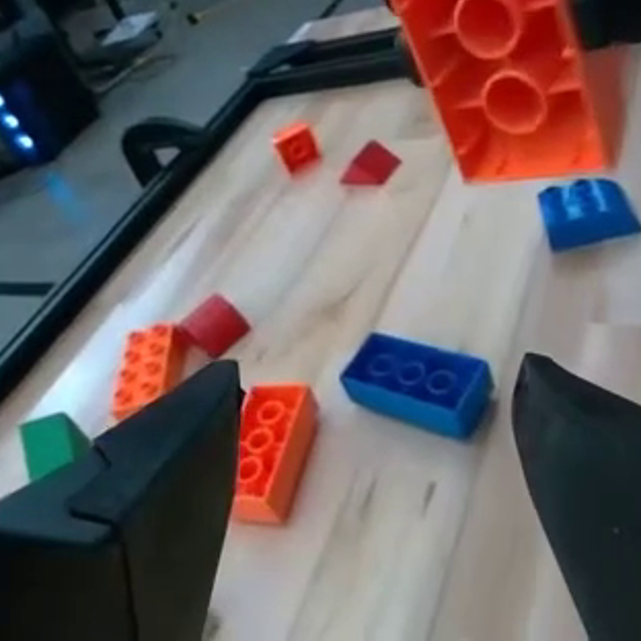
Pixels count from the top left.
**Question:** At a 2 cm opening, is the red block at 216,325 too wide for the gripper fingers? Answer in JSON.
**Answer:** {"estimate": true}

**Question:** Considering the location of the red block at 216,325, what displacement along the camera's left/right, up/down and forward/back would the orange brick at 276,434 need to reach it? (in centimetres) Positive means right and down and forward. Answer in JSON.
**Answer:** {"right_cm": -4.1, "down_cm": -4.5, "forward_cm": 8.7}

